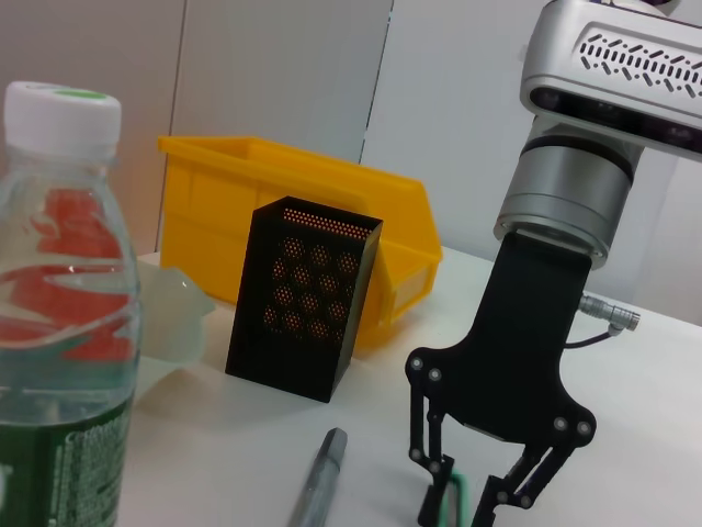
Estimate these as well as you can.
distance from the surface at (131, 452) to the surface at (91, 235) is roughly 6.8 inches
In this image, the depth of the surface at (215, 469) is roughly 13.3 inches.
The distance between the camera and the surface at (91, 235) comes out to 7.9 inches.
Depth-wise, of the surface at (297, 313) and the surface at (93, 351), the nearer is the surface at (93, 351).
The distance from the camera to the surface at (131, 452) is 13.2 inches.
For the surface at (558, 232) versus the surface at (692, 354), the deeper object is the surface at (692, 354).
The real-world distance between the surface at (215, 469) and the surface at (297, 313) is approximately 4.4 inches.
